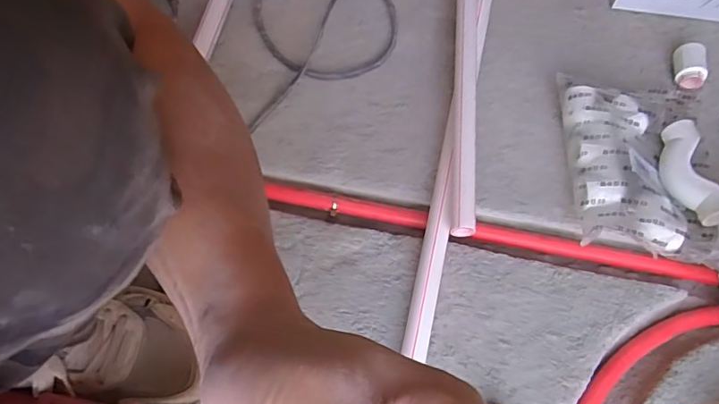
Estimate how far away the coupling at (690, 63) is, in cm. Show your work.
Edge pixels: (690, 42), (690, 91)
Real size ~ 6.0 cm
Size in pixels = 91 - 42 = 49 px
Focal length ~ 530 px
Distance = focal length * real size / size in pixels = 530 * 6.0 / 49 = 64.9 cm
